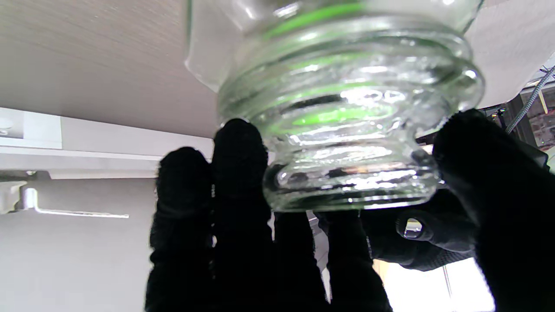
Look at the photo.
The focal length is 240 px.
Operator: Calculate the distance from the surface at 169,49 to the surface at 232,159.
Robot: 24.3 cm
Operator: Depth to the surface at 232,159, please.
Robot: 7.3 cm
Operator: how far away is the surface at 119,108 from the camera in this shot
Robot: 37.6 cm
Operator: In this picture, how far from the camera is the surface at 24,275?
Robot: 28.6 cm
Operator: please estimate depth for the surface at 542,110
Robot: 180.3 cm
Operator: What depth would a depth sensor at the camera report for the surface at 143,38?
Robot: 23.5 cm
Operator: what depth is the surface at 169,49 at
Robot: 25.7 cm
